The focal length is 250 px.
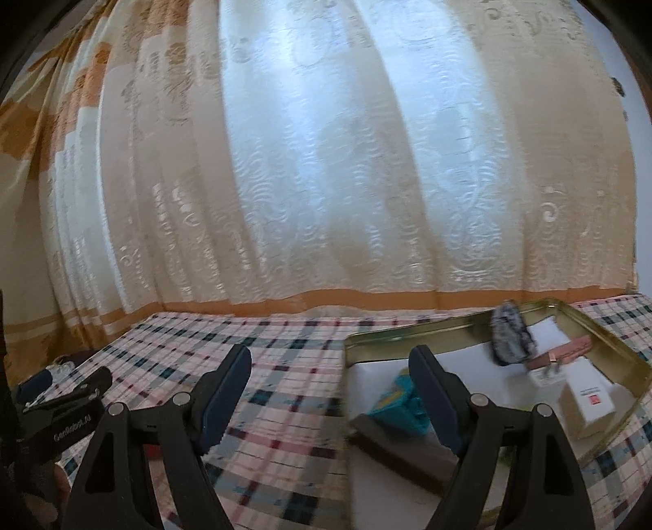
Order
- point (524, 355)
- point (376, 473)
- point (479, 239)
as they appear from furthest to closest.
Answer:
point (479, 239) > point (524, 355) > point (376, 473)

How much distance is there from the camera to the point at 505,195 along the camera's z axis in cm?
26.0

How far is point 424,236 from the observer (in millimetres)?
325

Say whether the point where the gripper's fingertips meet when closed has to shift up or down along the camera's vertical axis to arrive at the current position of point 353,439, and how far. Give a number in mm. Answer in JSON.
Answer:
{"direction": "down", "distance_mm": 81}

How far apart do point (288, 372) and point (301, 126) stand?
357 millimetres

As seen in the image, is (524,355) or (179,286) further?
(179,286)

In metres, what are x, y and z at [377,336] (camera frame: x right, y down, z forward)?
(0.050, 0.056, 0.247)

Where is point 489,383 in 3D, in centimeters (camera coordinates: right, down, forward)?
(15.7, 10.0, 19.3)

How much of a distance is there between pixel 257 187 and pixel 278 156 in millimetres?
58

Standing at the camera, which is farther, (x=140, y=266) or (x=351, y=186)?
(x=140, y=266)

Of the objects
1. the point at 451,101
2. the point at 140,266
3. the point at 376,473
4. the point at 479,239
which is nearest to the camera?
the point at 376,473

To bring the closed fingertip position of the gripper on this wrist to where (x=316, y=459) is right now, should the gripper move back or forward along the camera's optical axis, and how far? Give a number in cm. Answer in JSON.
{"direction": "forward", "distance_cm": 3.4}

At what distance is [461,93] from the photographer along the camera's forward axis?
223 mm

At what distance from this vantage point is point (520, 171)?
0.818 ft

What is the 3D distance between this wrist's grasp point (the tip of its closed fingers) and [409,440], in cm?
8.9

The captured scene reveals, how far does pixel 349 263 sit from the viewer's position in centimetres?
38.4

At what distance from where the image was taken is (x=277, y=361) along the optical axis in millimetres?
305

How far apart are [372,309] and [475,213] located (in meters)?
0.21

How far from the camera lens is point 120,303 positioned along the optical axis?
1.784 feet

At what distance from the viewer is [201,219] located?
1.341 ft

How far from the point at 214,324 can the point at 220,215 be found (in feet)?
0.65

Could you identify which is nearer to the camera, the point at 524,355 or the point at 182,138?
the point at 524,355

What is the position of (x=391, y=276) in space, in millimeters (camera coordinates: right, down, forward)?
(92, -8, 361)

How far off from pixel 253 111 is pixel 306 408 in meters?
0.40

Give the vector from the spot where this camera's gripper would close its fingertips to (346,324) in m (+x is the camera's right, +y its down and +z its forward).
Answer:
(0.025, 0.028, 0.243)

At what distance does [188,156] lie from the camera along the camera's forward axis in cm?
36.3

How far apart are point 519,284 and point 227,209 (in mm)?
475
